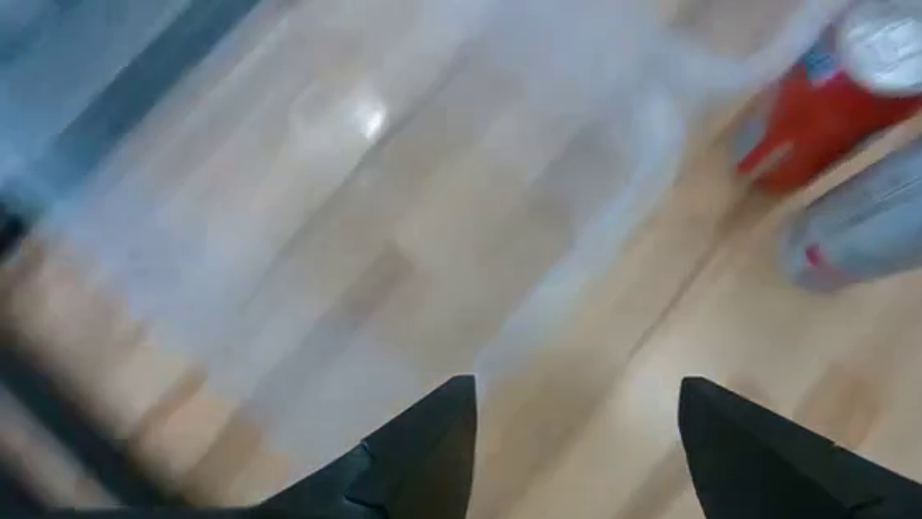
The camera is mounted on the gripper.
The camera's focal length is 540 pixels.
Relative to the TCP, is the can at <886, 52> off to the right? Yes
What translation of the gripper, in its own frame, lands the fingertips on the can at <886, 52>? 5.6 inches right / 3.1 inches up / 6.2 inches forward
